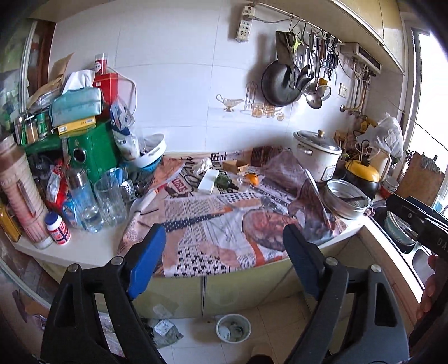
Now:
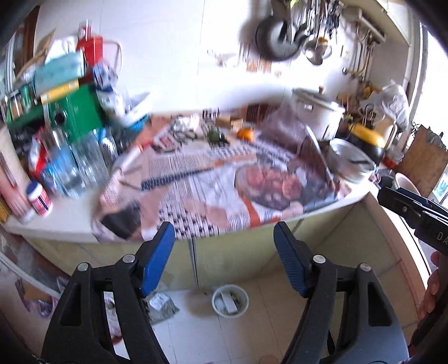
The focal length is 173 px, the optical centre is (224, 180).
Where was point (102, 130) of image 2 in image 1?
[119, 170]
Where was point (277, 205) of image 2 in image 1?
[279, 246]
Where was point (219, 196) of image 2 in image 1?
[229, 239]
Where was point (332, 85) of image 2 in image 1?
[331, 122]
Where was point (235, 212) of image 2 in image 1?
[243, 253]
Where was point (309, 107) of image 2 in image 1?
[309, 152]
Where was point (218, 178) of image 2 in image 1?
[228, 223]
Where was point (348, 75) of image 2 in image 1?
[346, 112]
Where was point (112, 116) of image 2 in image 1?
[127, 156]
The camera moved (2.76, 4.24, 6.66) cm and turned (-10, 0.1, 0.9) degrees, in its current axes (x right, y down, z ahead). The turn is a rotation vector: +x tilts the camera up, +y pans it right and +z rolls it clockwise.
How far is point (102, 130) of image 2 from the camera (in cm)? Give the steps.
In image 1: (119, 170)
Lens distortion: too large to triangulate
Depth by eye ≈ 43.7 cm
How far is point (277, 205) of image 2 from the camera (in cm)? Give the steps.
In image 1: (279, 246)
Lens distortion: too large to triangulate
Depth by eye ≈ 39.8 cm
